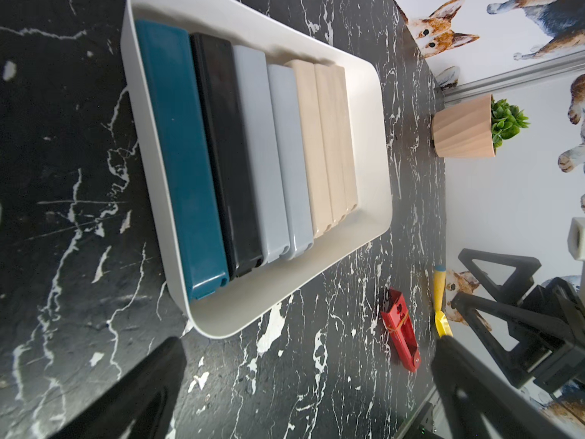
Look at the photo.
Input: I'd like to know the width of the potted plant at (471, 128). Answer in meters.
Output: 0.121 meters
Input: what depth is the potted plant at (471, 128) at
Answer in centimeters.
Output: 55.1 centimeters
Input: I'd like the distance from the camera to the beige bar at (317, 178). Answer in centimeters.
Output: 22.0 centimeters
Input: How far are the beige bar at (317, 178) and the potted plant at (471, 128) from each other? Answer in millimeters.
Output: 490 millimeters
